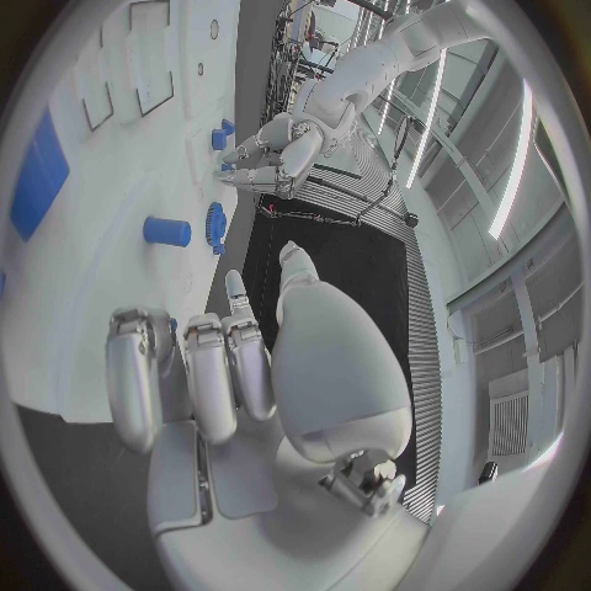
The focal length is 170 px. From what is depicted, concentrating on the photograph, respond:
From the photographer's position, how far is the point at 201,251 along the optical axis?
240 mm

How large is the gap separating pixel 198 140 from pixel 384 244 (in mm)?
1532

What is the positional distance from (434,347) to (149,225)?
78.04 inches

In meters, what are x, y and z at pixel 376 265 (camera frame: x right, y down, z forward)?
(0.699, -0.197, 1.238)

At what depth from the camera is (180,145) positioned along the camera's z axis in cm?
12.1

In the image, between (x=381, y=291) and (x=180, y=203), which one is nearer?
(x=180, y=203)

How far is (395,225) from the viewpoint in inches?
60.49

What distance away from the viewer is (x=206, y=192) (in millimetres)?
213

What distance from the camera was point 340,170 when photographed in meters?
0.65

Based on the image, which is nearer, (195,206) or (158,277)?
(158,277)

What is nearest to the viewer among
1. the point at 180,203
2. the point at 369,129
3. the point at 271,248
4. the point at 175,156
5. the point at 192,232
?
the point at 175,156

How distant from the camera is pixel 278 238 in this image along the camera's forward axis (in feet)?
3.57

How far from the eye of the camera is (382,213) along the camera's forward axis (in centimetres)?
150.8

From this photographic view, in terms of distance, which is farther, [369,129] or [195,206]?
[369,129]

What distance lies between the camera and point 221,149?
0.601ft

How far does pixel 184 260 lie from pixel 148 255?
0.07 meters

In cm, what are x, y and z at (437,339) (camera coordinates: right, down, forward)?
(152.7, 36.2, 129.6)

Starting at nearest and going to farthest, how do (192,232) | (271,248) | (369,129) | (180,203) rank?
1. (180,203)
2. (192,232)
3. (271,248)
4. (369,129)

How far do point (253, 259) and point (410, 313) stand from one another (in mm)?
1406

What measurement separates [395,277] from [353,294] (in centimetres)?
51.7

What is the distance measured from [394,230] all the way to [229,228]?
1.74 m

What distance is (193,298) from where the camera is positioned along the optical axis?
234 millimetres

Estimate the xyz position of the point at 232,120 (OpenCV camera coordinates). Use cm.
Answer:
(-10.1, -24.5, 21.7)
